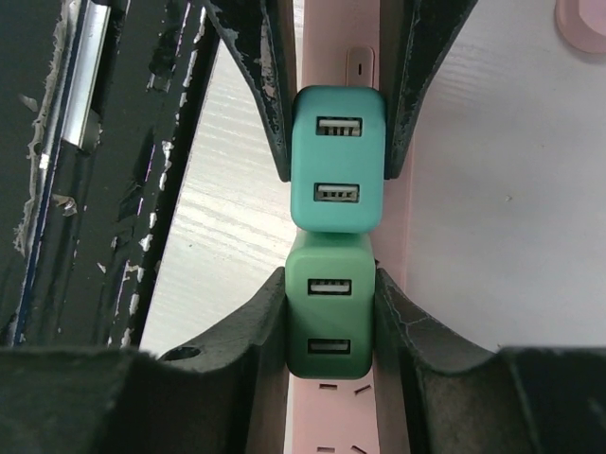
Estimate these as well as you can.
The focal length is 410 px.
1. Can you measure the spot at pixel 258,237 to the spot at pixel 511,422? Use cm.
Roughly 17.6 centimetres.
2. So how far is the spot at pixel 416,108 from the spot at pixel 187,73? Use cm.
Roughly 13.7 centimetres.
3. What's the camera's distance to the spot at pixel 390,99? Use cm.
Roughly 10.5 centimetres.
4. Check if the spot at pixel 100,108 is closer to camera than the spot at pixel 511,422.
No.
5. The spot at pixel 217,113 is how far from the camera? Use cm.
Roughly 20.2 centimetres.
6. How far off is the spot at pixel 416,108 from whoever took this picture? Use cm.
Roughly 10.5 centimetres.
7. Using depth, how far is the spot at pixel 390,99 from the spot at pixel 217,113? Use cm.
Roughly 11.9 centimetres.
